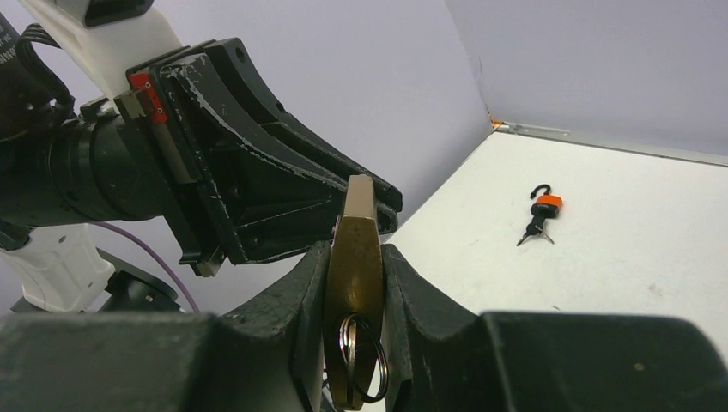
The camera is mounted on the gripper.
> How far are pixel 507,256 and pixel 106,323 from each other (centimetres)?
70.9 centimetres.
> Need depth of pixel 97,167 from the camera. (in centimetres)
17.0 centimetres.
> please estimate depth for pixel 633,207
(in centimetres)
61.9 centimetres.
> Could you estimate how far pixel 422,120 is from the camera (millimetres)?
888 millimetres.
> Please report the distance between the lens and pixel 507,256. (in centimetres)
67.5 centimetres.
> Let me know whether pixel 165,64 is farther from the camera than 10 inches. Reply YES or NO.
NO.
